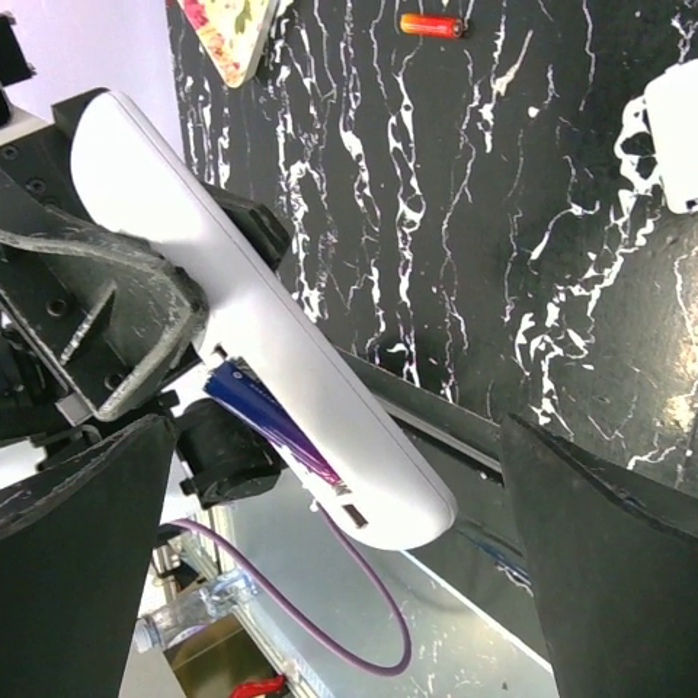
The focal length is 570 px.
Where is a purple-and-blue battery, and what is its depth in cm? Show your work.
Pixel: (230, 386)
Edge pixels: (212, 371), (328, 464)
Span in the image = √((328 - 212)² + (464 - 371)²) = 149 px
True span ≈ 3.8 cm
Distance = focal length × true span / span in the image = 570 × 3.8 / 149 = 14.5 cm
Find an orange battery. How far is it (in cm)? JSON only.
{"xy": [428, 25], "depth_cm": 33.0}
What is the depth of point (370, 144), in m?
0.411
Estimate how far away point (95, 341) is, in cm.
18.1
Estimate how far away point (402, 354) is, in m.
0.447
